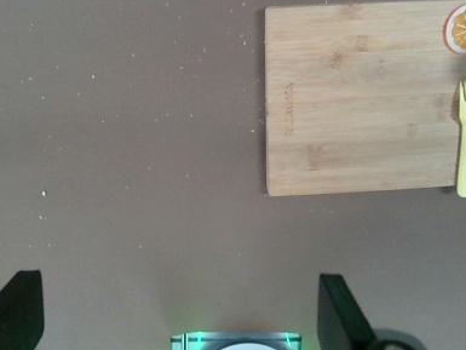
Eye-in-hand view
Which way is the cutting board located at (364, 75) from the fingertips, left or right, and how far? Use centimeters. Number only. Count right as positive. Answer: 18.9
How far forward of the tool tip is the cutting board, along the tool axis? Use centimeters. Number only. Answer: 39.3
